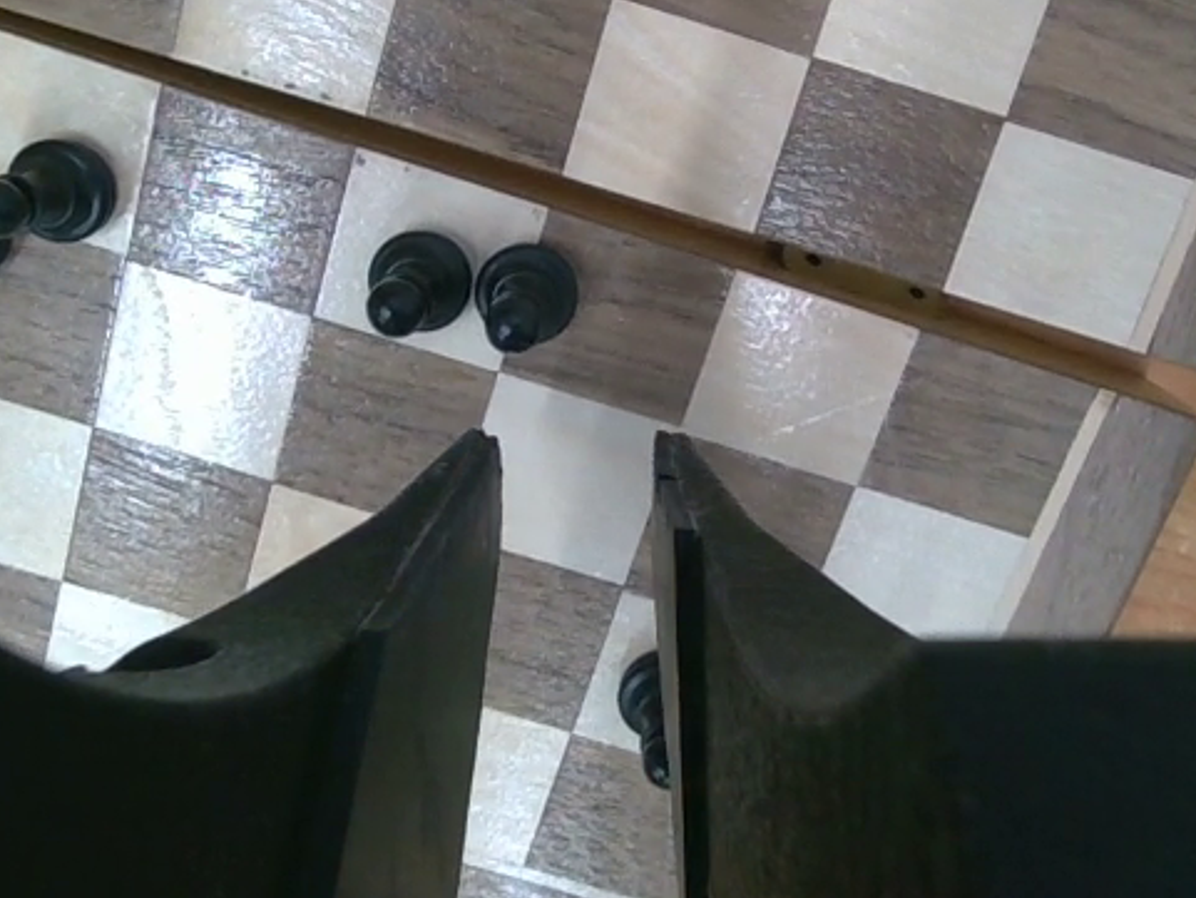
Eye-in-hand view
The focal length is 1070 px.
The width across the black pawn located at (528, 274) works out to 1.5 centimeters.
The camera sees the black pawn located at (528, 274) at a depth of 16.2 centimeters.
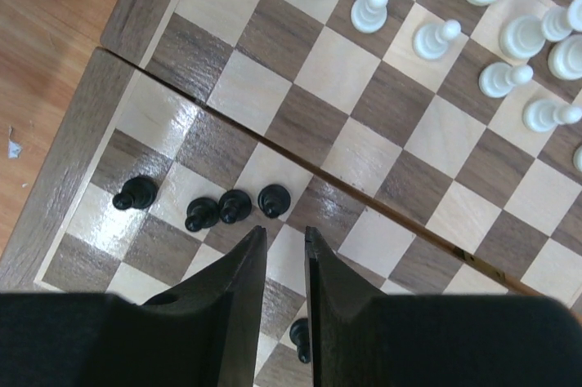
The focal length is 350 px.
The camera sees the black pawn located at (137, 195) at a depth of 15.9 centimeters.
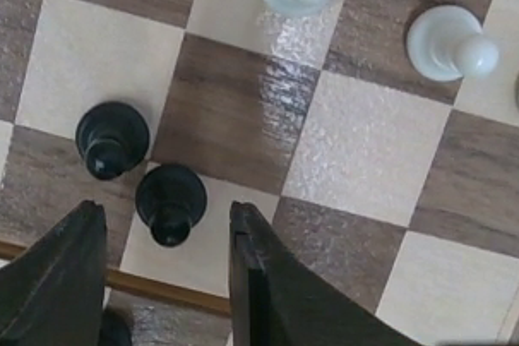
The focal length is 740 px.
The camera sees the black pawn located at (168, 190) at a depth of 15.9 centimeters.
